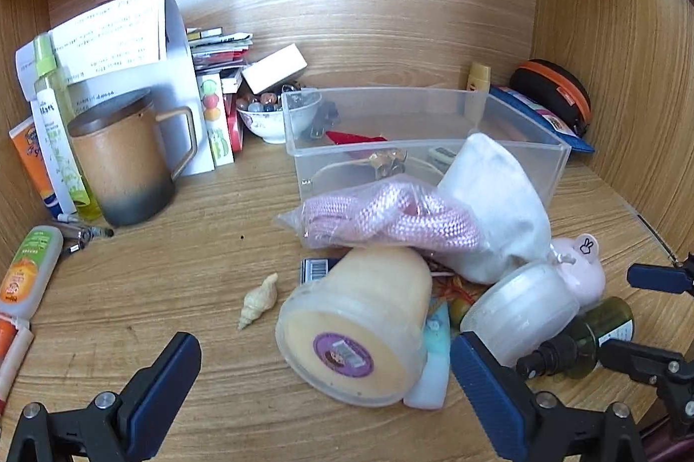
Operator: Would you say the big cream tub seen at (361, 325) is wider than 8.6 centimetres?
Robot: nope
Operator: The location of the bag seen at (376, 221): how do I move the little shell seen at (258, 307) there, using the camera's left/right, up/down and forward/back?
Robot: right: 6.2 centimetres, then up: 4.7 centimetres, then back: 5.0 centimetres
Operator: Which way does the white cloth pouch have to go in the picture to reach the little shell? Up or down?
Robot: down
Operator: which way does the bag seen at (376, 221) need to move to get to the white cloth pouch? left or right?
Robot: right
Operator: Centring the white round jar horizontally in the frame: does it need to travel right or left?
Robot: left
